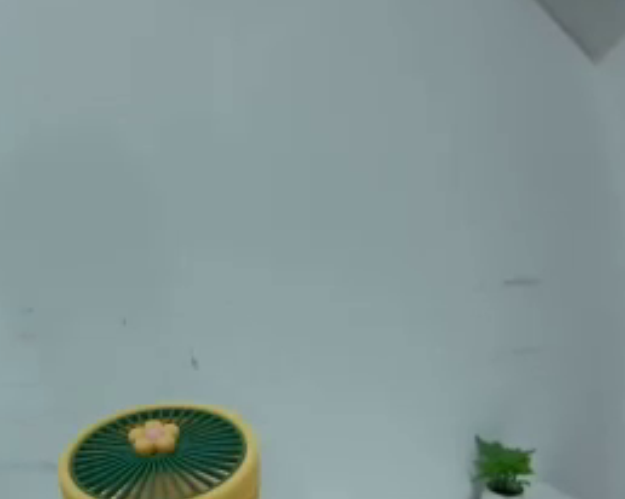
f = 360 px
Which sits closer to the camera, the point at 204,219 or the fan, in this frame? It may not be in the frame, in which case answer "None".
fan
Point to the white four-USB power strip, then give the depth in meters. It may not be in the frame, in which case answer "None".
None
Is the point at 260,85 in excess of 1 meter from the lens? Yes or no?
No.
